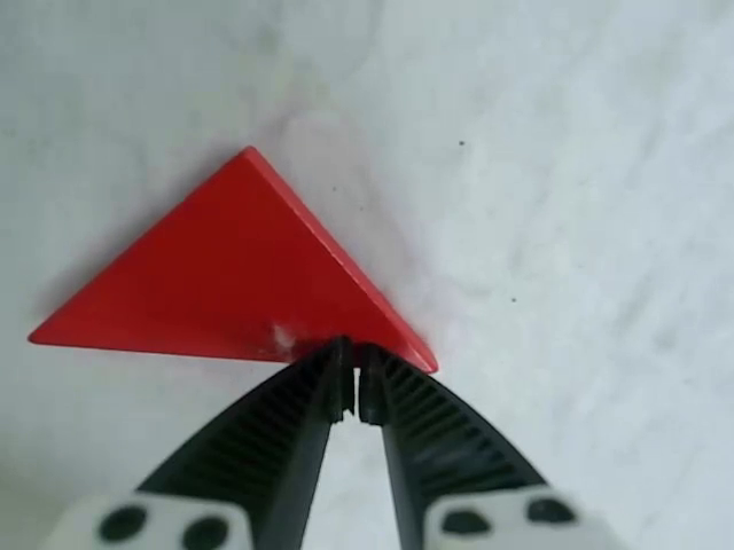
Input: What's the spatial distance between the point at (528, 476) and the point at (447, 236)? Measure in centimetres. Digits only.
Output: 6
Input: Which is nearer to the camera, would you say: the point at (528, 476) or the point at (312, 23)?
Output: point at (528, 476)
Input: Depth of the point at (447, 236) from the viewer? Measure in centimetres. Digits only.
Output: 12
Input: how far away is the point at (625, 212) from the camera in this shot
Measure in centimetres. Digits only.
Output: 12
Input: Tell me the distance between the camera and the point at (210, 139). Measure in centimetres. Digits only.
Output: 11
